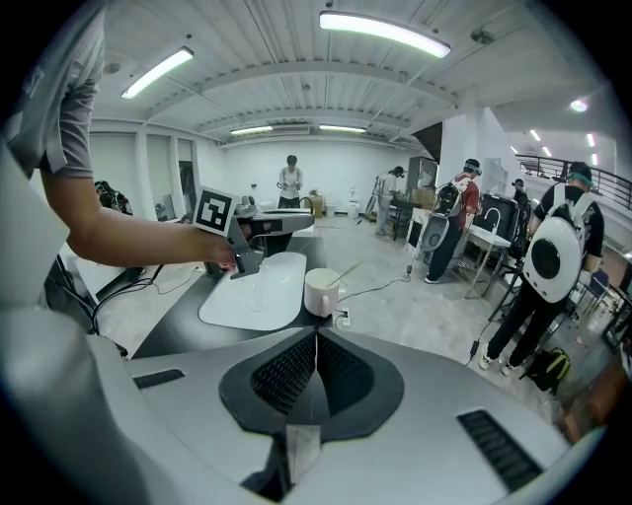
Input: How far back from the lens is the surface at (349, 203)? I need it in feet.
Output: 16.4
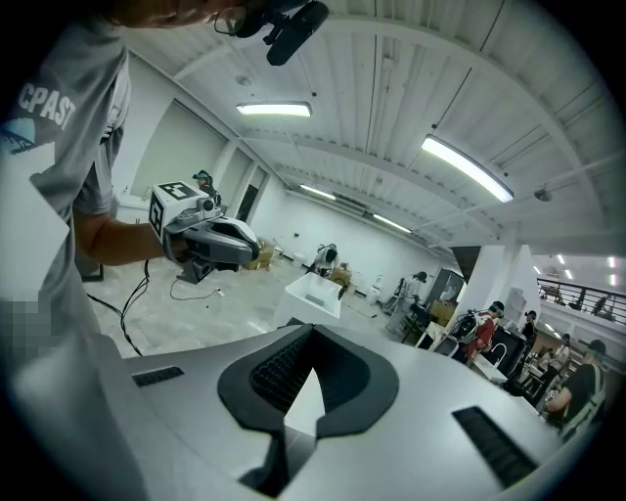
Input: How far back from the lens is the surface at (313, 292)? I need it in feet.
Output: 9.5
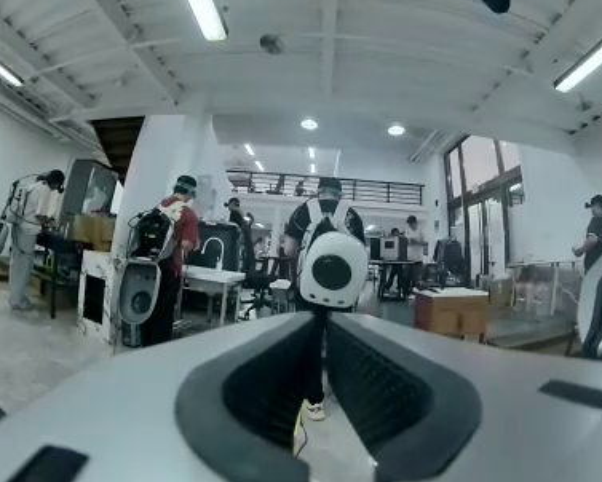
Input: How far back from the lens is the surface at (107, 278)? I need it in feet.
Output: 6.5
